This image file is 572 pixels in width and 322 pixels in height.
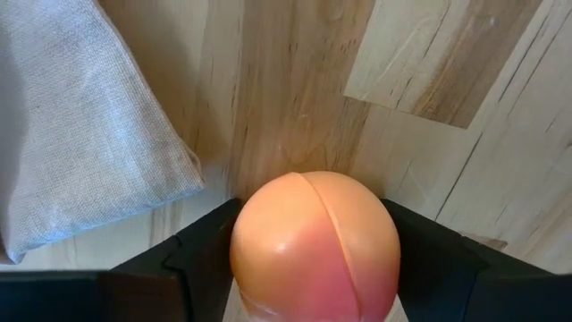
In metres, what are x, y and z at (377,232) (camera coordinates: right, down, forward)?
(0.024, 0.018, 0.078)

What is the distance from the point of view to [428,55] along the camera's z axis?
87 millimetres

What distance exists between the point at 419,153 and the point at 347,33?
48 millimetres

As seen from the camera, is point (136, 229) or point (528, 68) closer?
point (528, 68)

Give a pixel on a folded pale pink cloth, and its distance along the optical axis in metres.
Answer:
[80,125], 0.089 metres

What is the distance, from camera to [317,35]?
0.08 meters

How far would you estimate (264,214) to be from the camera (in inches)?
3.14

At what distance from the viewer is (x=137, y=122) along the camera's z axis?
0.287 feet

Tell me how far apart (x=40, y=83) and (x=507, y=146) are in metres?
0.15

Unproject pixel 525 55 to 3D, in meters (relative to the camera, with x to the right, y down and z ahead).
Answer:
(0.073, -0.033, 0.087)

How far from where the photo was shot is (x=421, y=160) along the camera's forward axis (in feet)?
0.34

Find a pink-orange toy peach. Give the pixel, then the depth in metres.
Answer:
(315,246), 0.074 metres

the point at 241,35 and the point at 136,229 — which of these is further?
the point at 136,229

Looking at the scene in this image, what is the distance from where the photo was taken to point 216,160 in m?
0.10

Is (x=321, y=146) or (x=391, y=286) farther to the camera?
(x=321, y=146)

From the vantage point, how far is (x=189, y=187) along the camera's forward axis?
96 mm

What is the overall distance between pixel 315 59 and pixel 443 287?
2.75 inches

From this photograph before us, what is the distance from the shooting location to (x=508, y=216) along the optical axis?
0.12 metres

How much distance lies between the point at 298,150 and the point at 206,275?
1.95 inches
